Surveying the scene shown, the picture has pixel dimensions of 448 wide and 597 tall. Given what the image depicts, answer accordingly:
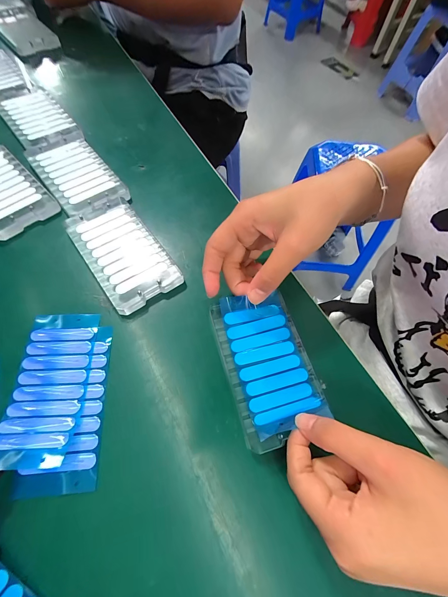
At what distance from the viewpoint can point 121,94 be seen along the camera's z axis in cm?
38.1

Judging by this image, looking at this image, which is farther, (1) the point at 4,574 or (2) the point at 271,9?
(2) the point at 271,9

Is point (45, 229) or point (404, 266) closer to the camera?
point (404, 266)

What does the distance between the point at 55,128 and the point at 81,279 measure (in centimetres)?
22.2

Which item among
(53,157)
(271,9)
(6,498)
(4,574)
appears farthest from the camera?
(271,9)

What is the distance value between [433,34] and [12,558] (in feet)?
7.71

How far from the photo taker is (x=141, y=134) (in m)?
0.36

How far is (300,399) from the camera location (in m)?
0.21

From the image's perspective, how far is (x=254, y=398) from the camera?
206 millimetres

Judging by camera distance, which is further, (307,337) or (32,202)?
(32,202)

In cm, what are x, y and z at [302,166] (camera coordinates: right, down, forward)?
(25.9, -43.6, 89.4)

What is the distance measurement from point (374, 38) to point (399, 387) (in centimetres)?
240.2

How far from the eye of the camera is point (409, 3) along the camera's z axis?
1.55 m

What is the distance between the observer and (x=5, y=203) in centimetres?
27.7

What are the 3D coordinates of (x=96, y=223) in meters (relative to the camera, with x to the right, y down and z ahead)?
(-0.130, -0.076, 0.275)

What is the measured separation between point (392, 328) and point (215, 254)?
0.20m

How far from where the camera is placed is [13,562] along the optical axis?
160mm

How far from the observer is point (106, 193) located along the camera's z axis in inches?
11.51

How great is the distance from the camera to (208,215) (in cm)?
30.2

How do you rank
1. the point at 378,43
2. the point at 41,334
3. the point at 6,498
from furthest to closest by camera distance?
the point at 378,43
the point at 41,334
the point at 6,498

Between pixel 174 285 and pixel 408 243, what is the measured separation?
204mm

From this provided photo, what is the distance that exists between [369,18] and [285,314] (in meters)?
2.46

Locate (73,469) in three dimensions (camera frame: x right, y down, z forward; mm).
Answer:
(-106, 120, 185)
